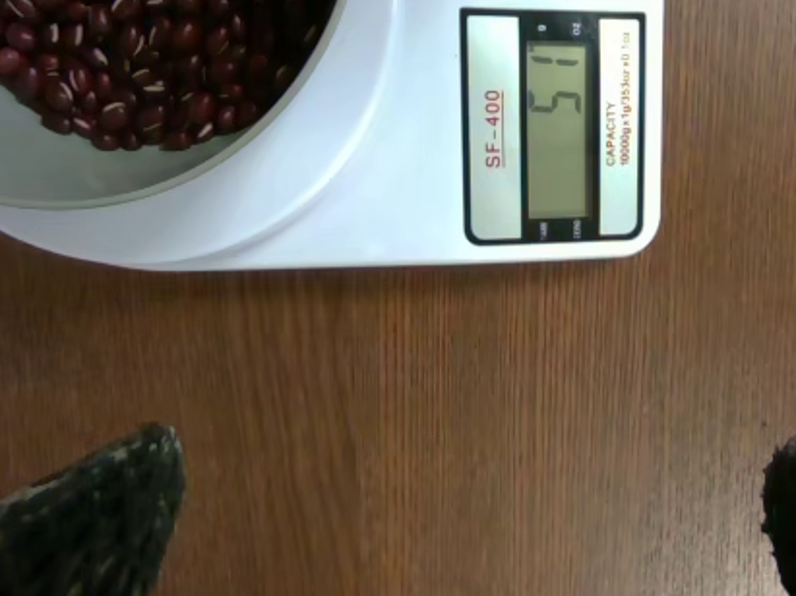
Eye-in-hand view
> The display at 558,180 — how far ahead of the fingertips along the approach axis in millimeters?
110
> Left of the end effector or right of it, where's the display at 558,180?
right
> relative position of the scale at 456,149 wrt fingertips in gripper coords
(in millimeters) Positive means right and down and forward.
-8, -17, 108
